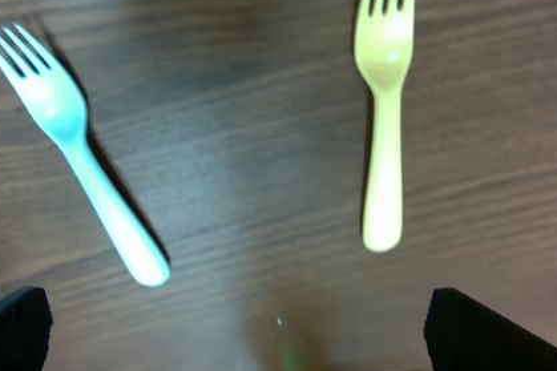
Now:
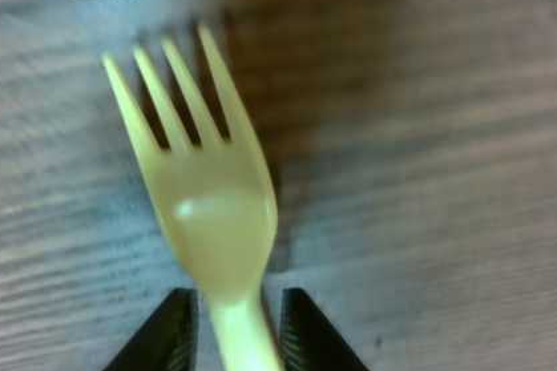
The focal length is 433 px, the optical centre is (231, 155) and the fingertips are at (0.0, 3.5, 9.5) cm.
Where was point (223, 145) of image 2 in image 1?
[397, 12]
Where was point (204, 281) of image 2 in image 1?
[380, 83]
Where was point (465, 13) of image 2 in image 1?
out of view
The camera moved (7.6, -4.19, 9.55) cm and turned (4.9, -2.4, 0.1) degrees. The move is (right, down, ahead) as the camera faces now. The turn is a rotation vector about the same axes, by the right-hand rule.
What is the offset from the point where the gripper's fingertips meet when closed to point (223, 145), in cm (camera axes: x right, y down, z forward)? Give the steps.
Match in image 1: (397, 12)
Lens distortion: small
With the camera's turn undone = (397, 12) rotated by (-4.9, 2.4, -0.1) degrees = (414, 50)
Parallax in x = 414 - 223 = 191 px
Pixels from centre = 414 - 231 = 183 px
Depth = (focal length * move right - pixels from centre * move ahead) / parallax = (433 * 7.6 - 183 * 9.55) / 191 = (3290.8 - 1747.65) / 191 = 1543.15 / 191 = 8.1 cm
Right of the camera = (x - centre x) * depth / focal length = (223 - 231) * 8.1 / 433 = -0.1 cm
Down from the camera = (y - centre y) * depth / focal length = (145 - 155) * 8.1 / 433 = -0.2 cm
From the fingertips = (right, down, depth) - fingertips = (-0.1, -0.2, 8.1) - (0.0, 3.5, 9.5) = (-0.1, -3.7, -1.4) cm
Between the fingers? no
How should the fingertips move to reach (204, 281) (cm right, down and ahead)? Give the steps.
Match in image 1: (380, 83)
Lens distortion: small
With the camera's turn undone = (380, 83) rotated by (-4.9, 2.4, -0.1) degrees = (399, 120)
Parallax in x = 399 - 204 = 195 px
Pixels from centre = 399 - 231 = 168 px
Depth = (focal length * move right - pixels from centre * move ahead) / parallax = (433 * 7.6 - 168 * 9.55) / 195 = (3290.8 - 1604.4) / 195 = 1686.4 / 195 = 8.6 cm
Right of the camera = (x - centre x) * depth / focal length = (204 - 231) * 8.6 / 433 = -0.5 cm
Down from the camera = (y - centre y) * depth / focal length = (281 - 155) * 8.6 / 433 = 2.5 cm
From the fingertips = (right, down, depth) - fingertips = (-0.5, 2.5, 8.6) - (0.0, 3.5, 9.5) = (-0.5, -1.0, -0.9) cm
Between the fingers? maybe
